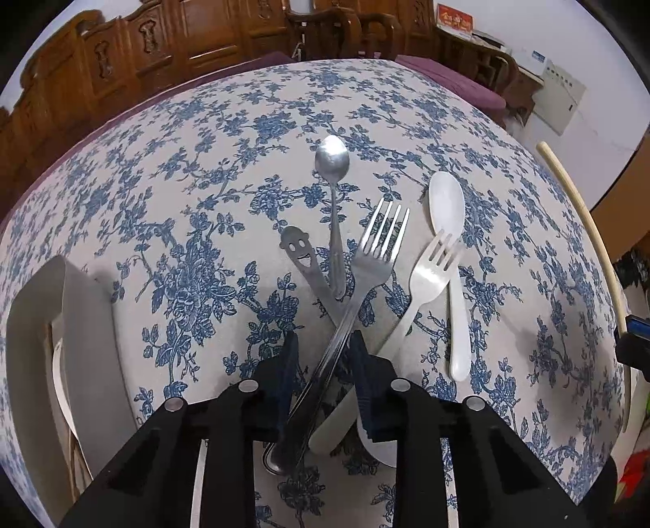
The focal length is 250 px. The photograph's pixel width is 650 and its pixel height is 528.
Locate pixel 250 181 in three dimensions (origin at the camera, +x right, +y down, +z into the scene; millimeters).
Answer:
(-62, -80, 192)

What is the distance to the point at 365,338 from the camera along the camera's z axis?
136mm

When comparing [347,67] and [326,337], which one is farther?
[347,67]

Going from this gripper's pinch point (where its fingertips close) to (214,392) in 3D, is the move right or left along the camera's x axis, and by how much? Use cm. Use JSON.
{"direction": "left", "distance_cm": 6.1}

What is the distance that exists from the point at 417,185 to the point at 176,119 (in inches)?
13.39

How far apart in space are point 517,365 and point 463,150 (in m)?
0.234

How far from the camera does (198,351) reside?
12.9 centimetres

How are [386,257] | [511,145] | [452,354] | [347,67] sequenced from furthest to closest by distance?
[347,67] → [511,145] → [386,257] → [452,354]

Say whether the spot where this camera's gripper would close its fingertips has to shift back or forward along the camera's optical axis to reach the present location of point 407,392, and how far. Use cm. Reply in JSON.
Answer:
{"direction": "back", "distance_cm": 5.8}

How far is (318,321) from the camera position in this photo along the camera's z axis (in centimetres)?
14.1

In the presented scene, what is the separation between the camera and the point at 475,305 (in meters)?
0.147

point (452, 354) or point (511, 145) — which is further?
point (511, 145)

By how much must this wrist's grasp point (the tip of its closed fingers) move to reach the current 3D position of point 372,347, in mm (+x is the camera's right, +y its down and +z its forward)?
(27, 5, 3)

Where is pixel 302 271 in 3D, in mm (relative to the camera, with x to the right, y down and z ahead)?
(-14, -3, 155)

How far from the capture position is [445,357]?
0.131 m

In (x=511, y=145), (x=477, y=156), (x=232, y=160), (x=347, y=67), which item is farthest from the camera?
(x=347, y=67)

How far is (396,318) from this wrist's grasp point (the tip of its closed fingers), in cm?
4.6

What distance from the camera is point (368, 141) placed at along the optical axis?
22.4cm

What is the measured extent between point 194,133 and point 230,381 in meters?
0.278

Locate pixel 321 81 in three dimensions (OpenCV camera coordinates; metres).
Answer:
(-0.005, -0.313, 0.310)

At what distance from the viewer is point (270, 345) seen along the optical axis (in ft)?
0.438

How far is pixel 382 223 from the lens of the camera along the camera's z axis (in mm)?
174

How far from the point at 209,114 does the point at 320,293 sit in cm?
29.9

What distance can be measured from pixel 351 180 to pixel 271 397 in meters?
0.172

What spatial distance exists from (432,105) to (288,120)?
0.739ft

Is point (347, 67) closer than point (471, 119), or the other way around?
point (471, 119)

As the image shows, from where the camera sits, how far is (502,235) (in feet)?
0.576
